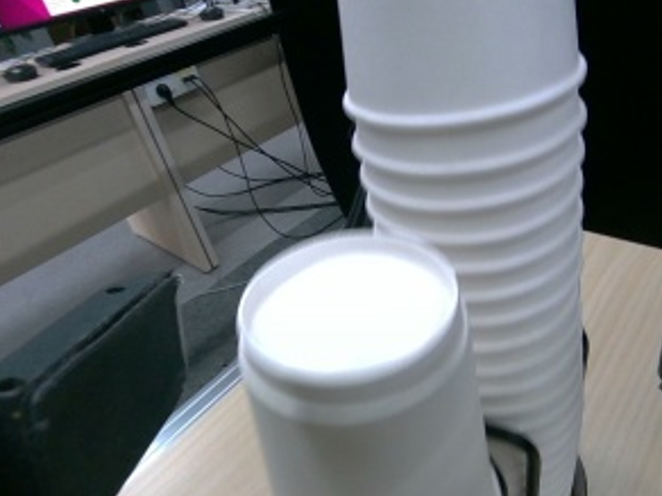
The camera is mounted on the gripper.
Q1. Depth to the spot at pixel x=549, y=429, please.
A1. 224 millimetres

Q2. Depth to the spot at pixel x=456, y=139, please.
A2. 153 millimetres

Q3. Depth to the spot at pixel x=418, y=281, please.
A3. 129 millimetres

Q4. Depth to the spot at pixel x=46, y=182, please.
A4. 1391 millimetres

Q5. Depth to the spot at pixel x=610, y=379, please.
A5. 360 millimetres

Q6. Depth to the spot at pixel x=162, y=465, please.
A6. 406 millimetres

